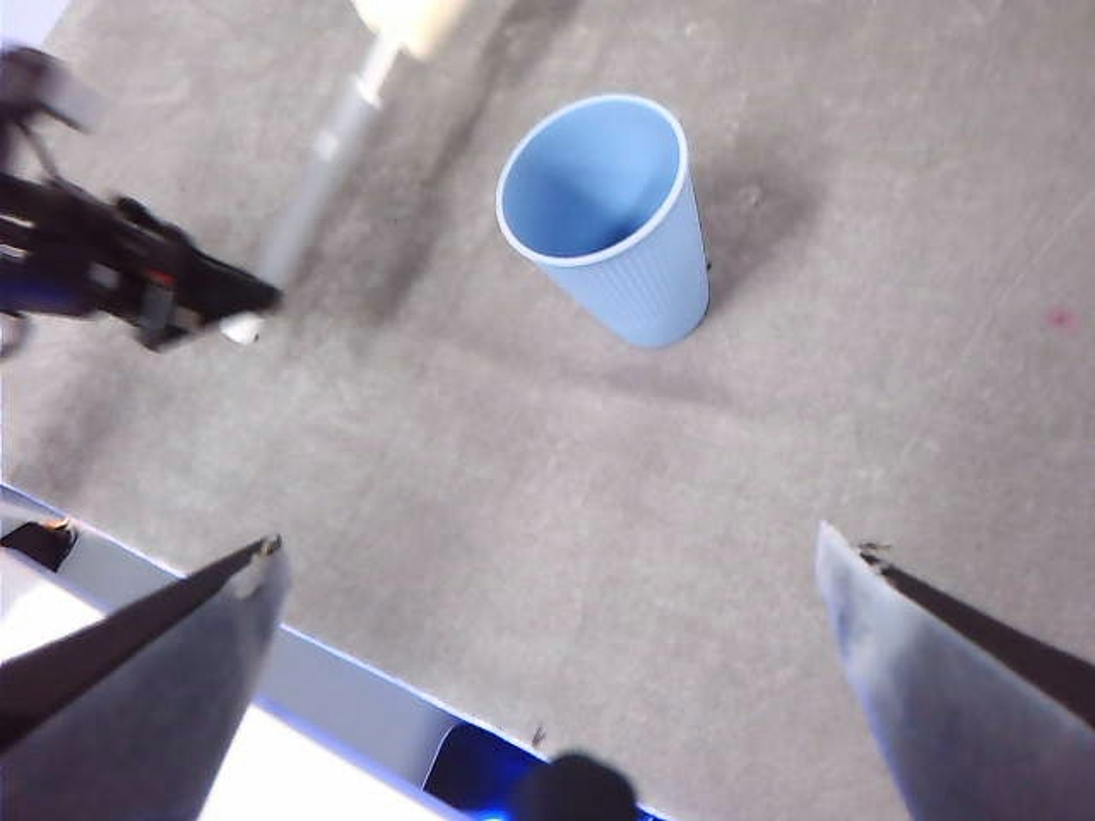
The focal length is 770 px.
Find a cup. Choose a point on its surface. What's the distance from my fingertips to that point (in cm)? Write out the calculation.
Where the fingertips would meet: at (560, 556), depth ≈ 13.4 cm
Cup: at (594, 204), depth ≈ 37.8 cm
Ahead = object depth - fingertip depth = 37.8 - 13.4 = 24.4 cm
Right of the fingertips ≈ 1.6 cm
Down from the fingertips ≈ -12.6 cm
Straight-line distance = √(ahead² + right² + down²) = √(24.4² + 1.6² + (-12.6)²) = 27.5 cm
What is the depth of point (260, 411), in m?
0.482
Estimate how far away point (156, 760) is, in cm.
9.2
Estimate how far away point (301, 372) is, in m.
0.481
